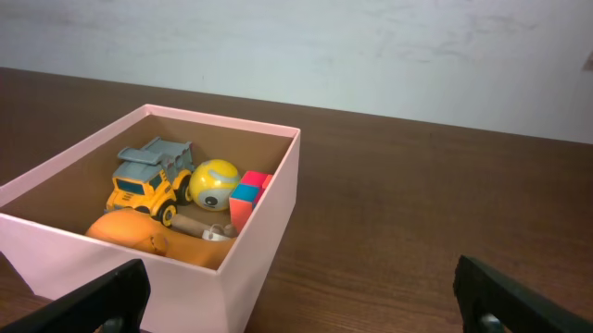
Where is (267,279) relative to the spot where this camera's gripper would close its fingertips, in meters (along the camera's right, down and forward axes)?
(-0.024, 0.072, 0.185)

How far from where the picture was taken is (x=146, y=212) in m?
0.290

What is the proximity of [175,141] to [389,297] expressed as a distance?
0.930ft

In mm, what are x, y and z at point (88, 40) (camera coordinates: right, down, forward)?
(-457, -279, 662)

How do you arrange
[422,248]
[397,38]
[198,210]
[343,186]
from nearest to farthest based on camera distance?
[422,248] < [198,210] < [343,186] < [397,38]

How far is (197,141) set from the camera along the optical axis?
34.7 centimetres

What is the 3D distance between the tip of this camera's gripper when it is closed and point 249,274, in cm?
14.1

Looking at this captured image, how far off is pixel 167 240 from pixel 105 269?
50mm

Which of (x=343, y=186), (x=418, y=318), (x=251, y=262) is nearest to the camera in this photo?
(x=251, y=262)

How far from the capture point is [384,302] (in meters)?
0.266

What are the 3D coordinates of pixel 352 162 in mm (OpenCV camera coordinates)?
(88, -5, 451)

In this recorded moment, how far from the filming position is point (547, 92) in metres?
0.507

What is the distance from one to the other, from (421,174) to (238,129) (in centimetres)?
27.2

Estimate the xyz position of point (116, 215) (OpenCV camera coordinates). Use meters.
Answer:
(-0.145, 0.041, 0.244)

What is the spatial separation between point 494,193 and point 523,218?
0.049 metres

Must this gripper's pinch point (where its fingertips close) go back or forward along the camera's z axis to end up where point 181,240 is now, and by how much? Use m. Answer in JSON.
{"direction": "forward", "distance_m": 0.146}

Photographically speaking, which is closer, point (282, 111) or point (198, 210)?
point (198, 210)

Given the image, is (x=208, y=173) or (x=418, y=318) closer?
(x=418, y=318)

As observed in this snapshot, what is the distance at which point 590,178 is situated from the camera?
45.0cm

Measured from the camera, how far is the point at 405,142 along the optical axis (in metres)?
0.510

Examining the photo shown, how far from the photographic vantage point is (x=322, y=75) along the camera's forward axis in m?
0.582

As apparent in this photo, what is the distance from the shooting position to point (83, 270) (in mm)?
199

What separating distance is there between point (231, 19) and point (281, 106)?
0.617ft

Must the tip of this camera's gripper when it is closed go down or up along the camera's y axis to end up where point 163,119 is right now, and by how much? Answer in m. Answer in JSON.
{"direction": "up", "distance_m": 0.087}

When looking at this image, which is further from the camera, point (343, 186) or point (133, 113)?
point (343, 186)

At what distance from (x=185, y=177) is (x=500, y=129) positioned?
56.1 cm

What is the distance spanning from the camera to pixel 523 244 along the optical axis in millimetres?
331
